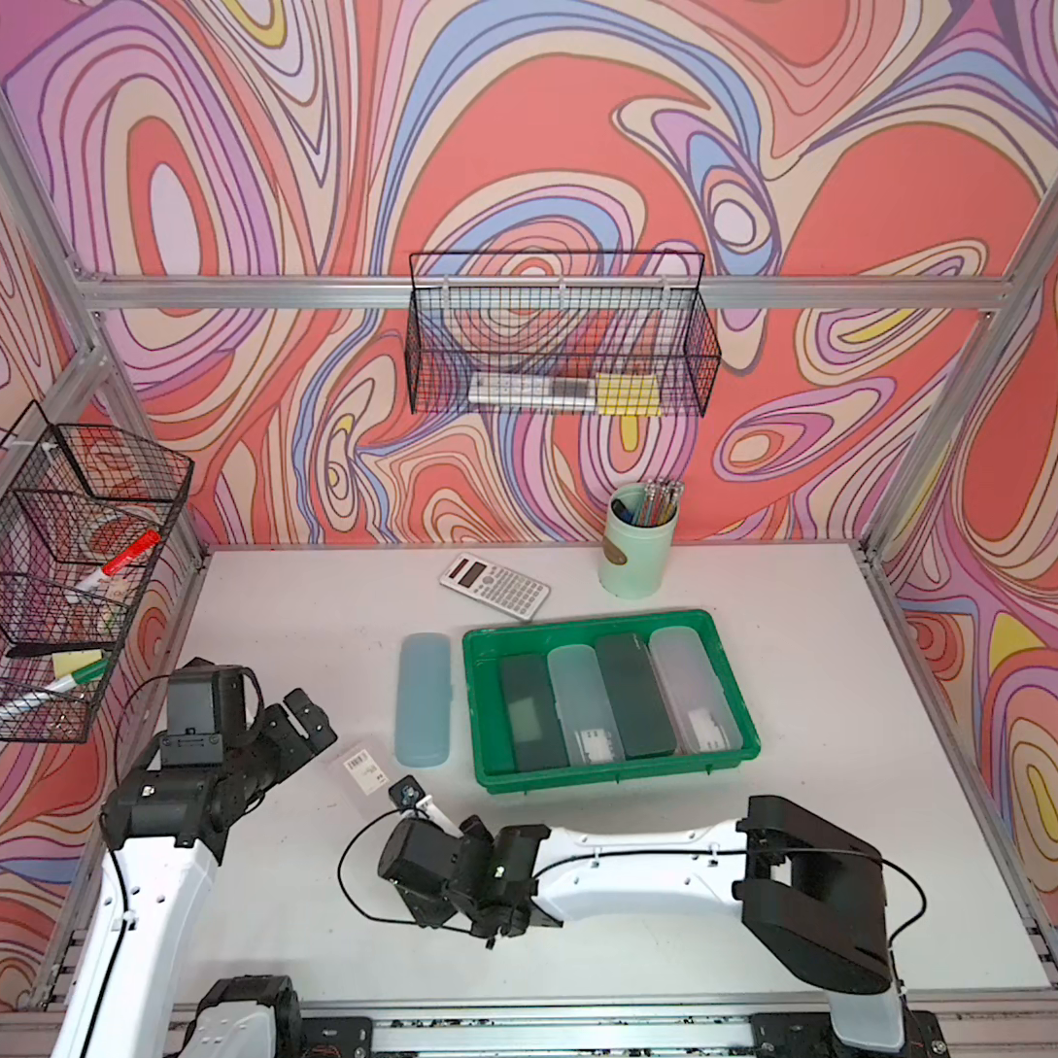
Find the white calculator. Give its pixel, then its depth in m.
(515, 594), 1.150 m
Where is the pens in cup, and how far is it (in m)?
(660, 498), 1.062 m
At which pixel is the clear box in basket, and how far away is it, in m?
(562, 391), 0.837 m
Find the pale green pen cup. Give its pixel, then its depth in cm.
(635, 561), 109.9 cm
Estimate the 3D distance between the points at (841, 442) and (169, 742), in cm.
104.4
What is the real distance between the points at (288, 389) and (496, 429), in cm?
31.4
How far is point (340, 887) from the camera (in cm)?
62.5
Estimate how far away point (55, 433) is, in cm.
83.3
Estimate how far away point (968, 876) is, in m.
0.93
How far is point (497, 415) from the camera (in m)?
1.09
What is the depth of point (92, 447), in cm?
96.1
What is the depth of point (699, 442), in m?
1.12
